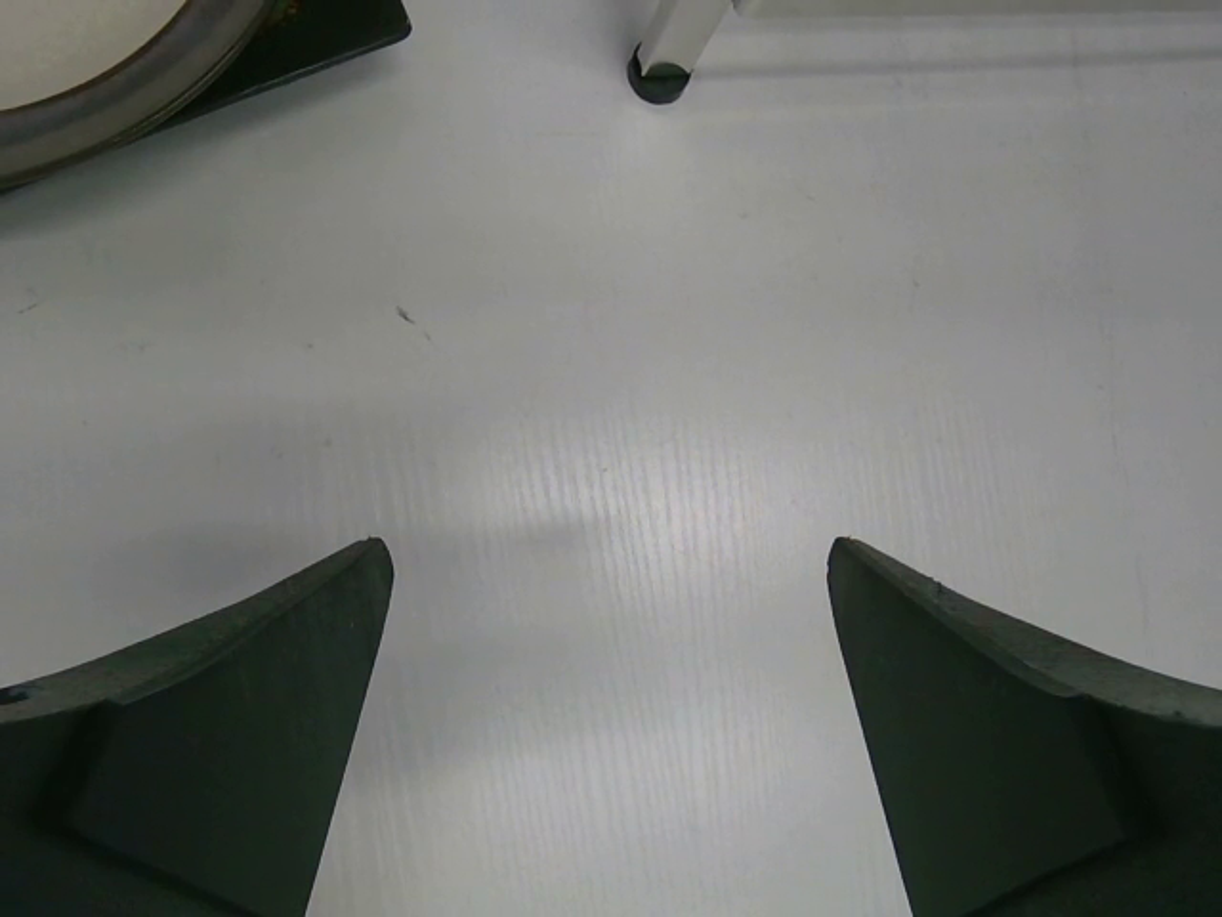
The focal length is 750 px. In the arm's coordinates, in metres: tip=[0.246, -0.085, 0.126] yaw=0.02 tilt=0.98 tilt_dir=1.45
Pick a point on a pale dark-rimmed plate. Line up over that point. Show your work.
Pale dark-rimmed plate: at (52, 132)
Where the gripper would land: (539, 545)
Gap right in the image ≈ -0.141 m
Gap up in the image ≈ 0.114 m
Image right, in the arm's axes = (cos(yaw), sin(yaw)) = (cos(0.02), sin(0.02)) = (1.000, 0.020)
Image up, in the arm's axes = (-sin(yaw), cos(yaw)) = (-0.020, 1.000)
Move = gap right × image right + gap up × image up = -0.141 × (1.000, 0.020) + 0.114 × (-0.020, 1.000) = (-0.143, 0.111) m
Goal = tip + move = (0.246, -0.085) + (-0.143, 0.111) = (0.103, 0.026) m
Length of the move = √((-0.143)² + 0.111²) = 0.181 m
Already lined up (within 0.02 m)? 0.181 ≥ 0.02, so no
